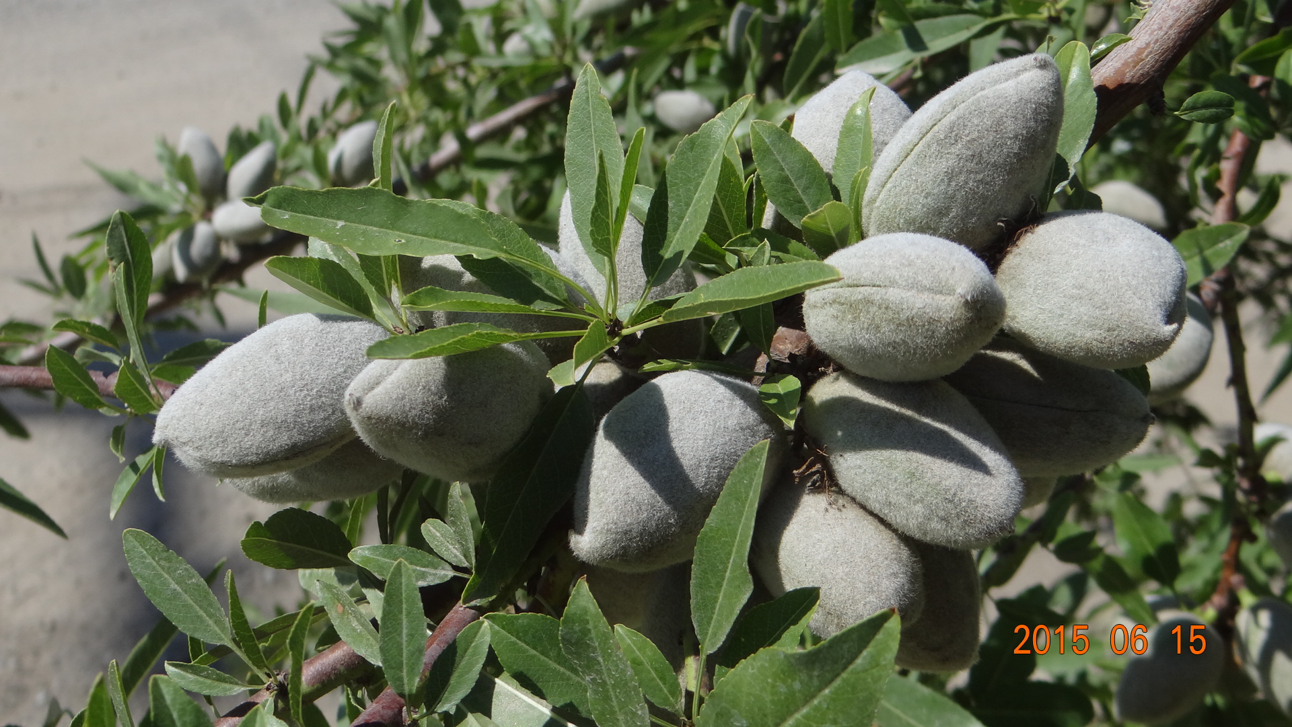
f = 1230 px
Input: So how long's the cluster of almonds @ (875, 419) (mm)? No need to be exact.
Output: 191
Input: Estimate the camera's range to the cluster of almonds @ (875, 419). (in mm) No need to be exact.
Output: 229
Input: So how far is the cluster of almonds @ (875, 419) from the green leaf @ (379, 223) (mm)? No need to be exact.
Output: 98
